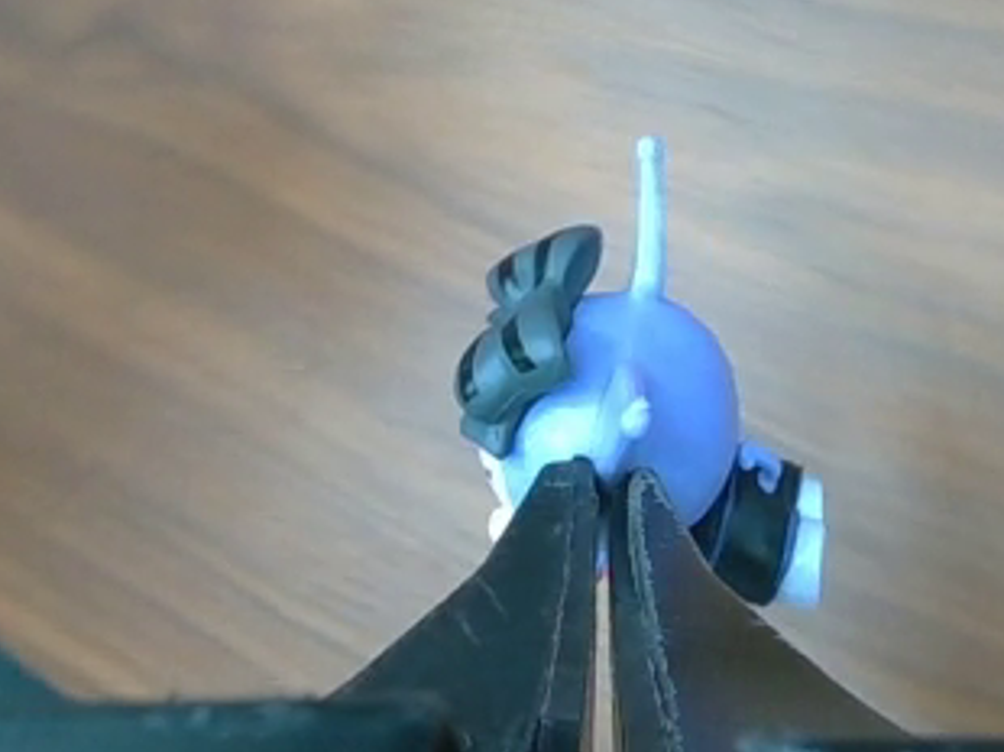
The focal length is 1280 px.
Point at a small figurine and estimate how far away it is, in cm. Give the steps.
Position in the image: (613, 380)
Edge pixels: (492, 483), (729, 371)
Size in pixels = √((729 - 492)² + (483 - 371)²) = 262 px
Actual size ≈ 3.2 cm
Depth = focal length × actual size / size in pixels = 1280 × 3.2 / 262 = 15.6 cm
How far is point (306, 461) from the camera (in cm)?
29.7
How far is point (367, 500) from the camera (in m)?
0.29
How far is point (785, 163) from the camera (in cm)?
25.8
